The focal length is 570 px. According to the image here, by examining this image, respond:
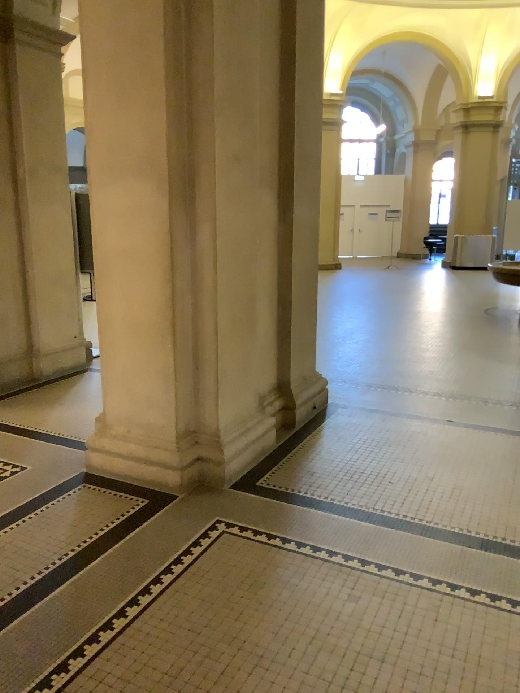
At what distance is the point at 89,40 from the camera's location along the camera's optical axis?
122 inches

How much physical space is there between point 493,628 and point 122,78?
3099 millimetres

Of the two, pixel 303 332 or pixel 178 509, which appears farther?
pixel 303 332

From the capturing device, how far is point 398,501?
125 inches

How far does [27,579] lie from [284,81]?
11.1 ft

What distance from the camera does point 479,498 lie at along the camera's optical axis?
3188 mm

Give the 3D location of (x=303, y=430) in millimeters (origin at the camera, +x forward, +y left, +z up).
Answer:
(4242, -328, -677)

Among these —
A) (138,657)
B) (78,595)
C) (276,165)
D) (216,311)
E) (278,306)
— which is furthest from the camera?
(278,306)

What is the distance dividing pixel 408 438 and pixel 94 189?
2.65 m

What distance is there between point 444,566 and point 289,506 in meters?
0.87

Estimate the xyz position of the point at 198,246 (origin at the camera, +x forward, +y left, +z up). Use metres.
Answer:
(3.30, 0.35, 0.53)

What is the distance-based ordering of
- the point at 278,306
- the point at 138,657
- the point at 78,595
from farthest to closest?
the point at 278,306
the point at 78,595
the point at 138,657

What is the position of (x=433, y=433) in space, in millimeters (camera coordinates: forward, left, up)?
(4156, -1263, -683)

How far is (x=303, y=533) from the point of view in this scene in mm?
2854

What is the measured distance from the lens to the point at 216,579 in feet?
8.17

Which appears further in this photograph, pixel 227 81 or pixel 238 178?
pixel 238 178

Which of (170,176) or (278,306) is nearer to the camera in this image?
(170,176)

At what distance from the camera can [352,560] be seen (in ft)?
8.61

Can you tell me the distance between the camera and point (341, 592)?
2404 millimetres

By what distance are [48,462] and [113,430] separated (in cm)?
50

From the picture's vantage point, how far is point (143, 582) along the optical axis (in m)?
2.46

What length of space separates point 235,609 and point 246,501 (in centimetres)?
91

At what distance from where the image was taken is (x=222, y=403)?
11.4ft
